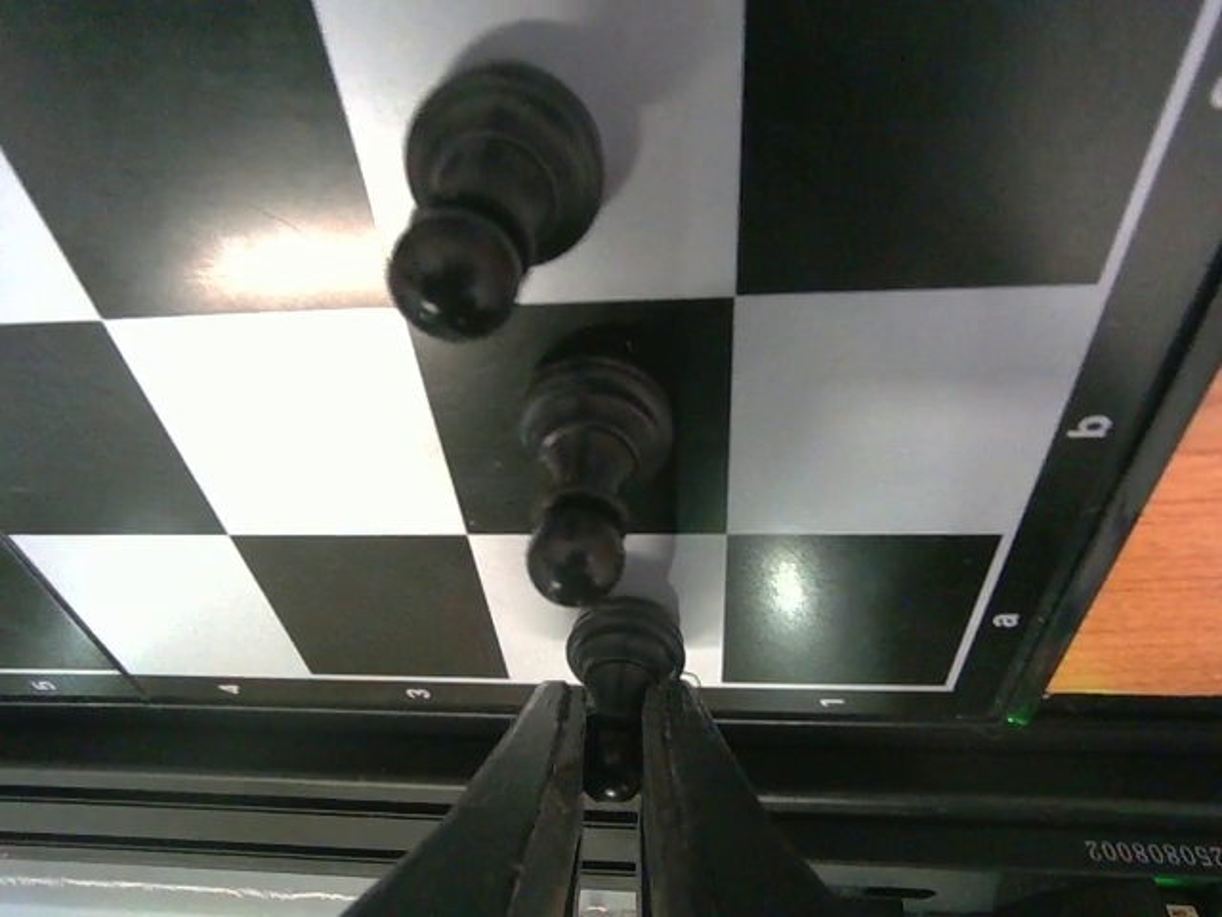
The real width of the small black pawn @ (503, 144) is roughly 0.014 meters.
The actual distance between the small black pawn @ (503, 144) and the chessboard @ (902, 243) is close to 0.035 meters.
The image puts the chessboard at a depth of 0.064 meters.
